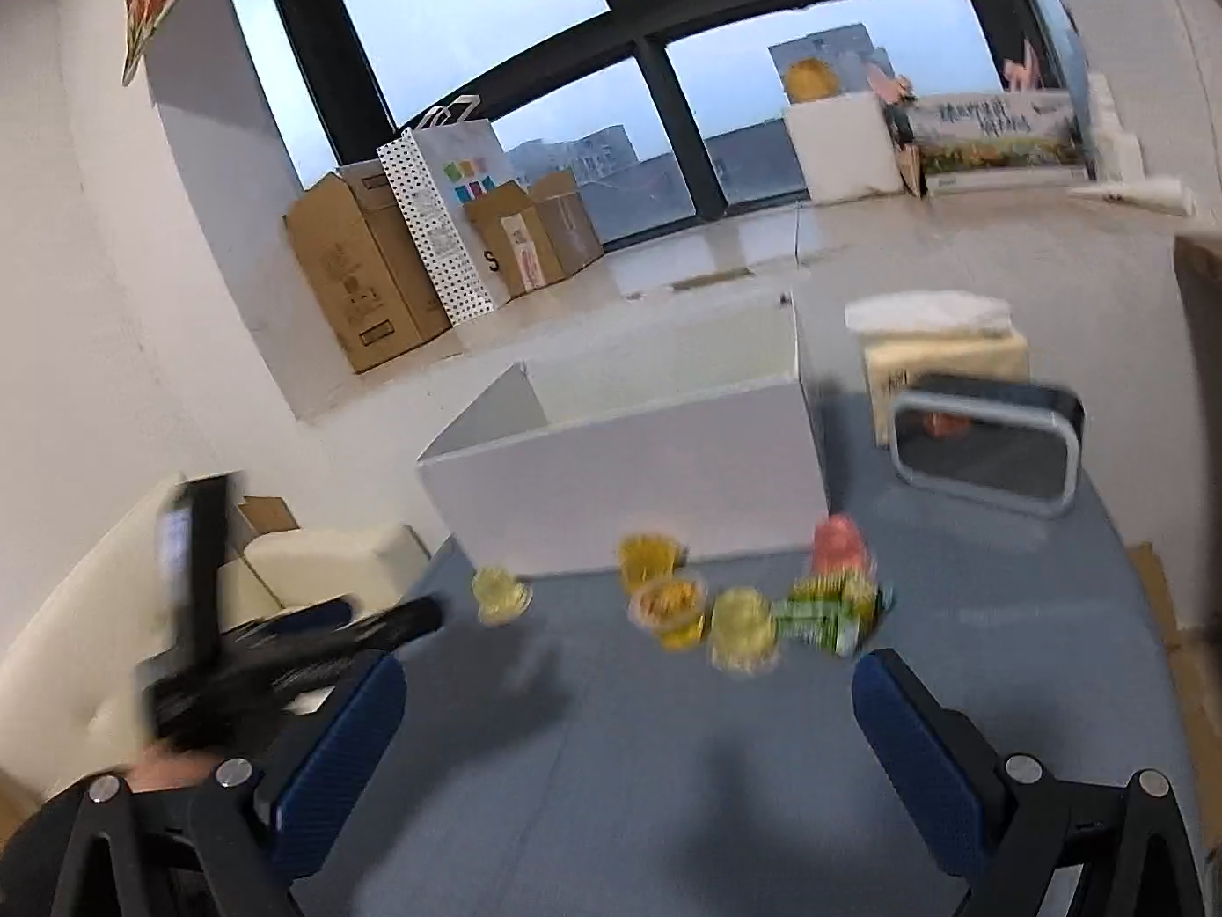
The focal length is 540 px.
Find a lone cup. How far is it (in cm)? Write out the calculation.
Location: (499, 593)
Endpoints: (475, 600), (529, 587)
Size in the image = √((529 − 475)² + (600 − 587)²) = 56 px
True size ≈ 4.2 cm
Depth = focal length × true size / size in the image = 540 × 4.2 / 56 = 40.5 cm
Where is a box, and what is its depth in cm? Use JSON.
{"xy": [633, 473], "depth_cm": 33.5}
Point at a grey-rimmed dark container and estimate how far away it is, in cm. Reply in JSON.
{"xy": [985, 451], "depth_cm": 28.0}
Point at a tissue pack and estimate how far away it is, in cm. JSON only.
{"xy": [941, 349], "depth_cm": 32.8}
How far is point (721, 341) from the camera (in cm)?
46.8
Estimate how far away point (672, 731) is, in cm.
26.1
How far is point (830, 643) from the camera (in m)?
0.257
